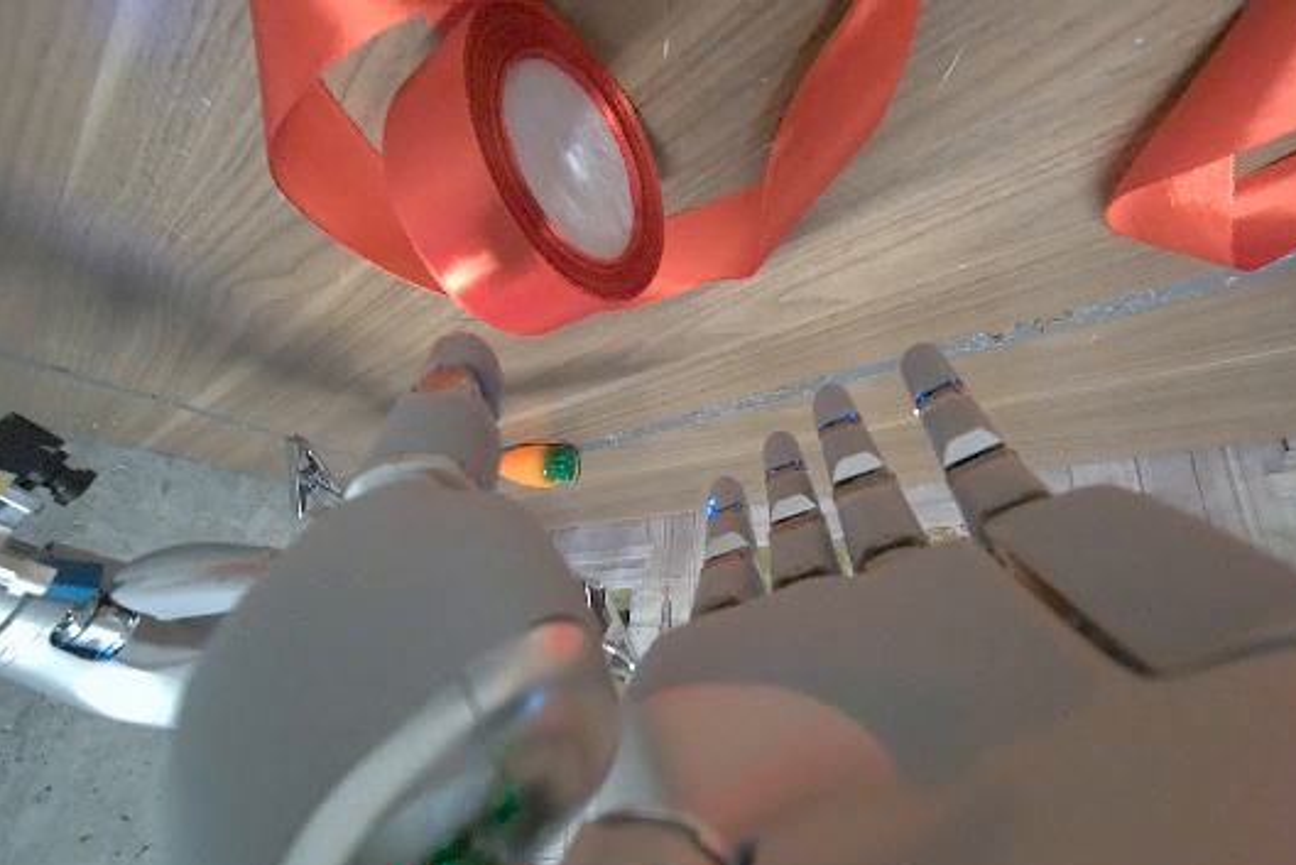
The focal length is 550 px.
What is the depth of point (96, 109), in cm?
22.1
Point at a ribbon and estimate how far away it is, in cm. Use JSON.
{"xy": [398, 204], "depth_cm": 15.4}
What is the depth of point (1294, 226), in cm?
21.0
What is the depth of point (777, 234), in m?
0.23
